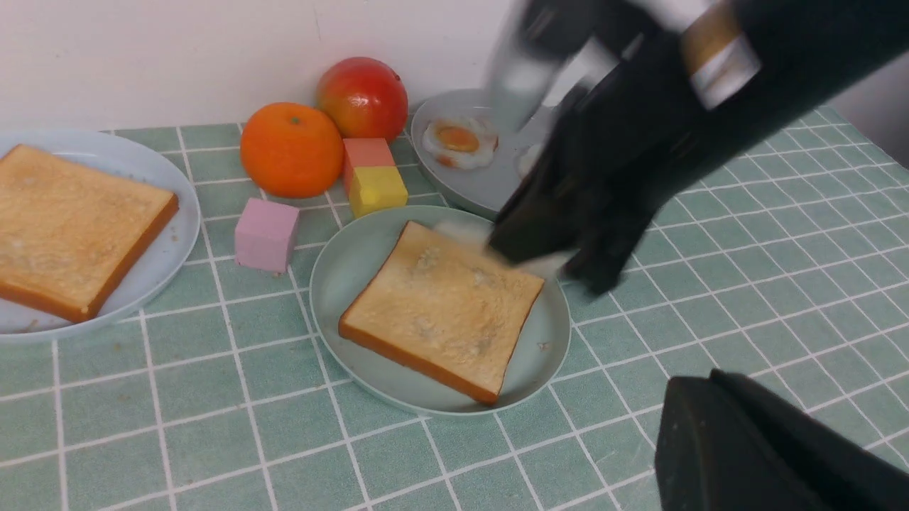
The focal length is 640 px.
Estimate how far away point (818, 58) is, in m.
0.224
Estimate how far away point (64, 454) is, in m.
0.334
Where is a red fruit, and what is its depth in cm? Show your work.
Position in the image: (362, 98)
Edges: (315, 93), (408, 102)
Span in pixels = sqrt((408 - 315)^2 + (102 - 93)^2) = 93 px
Actual span: about 7.6 cm
Depth = focal length * actual span / span in pixels = 640 * 7.6 / 93 = 52.3 cm
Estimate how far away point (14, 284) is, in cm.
36.9
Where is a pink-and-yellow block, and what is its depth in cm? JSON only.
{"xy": [373, 177], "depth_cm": 49.2}
